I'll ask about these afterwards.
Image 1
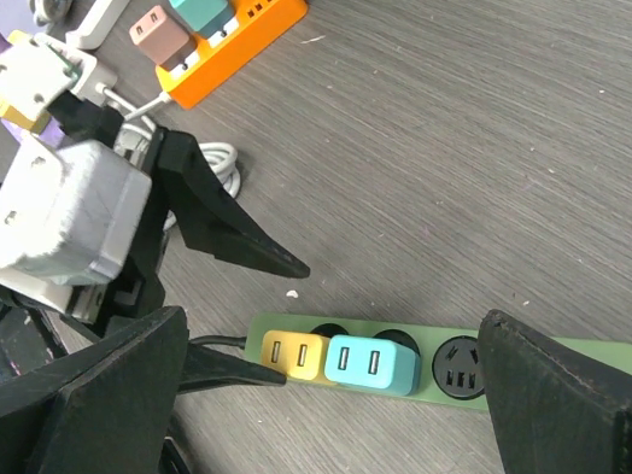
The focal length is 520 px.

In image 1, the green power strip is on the right.
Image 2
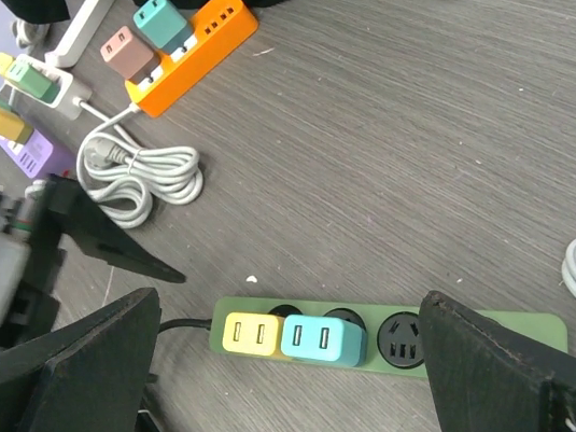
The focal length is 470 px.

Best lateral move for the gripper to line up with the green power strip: right.
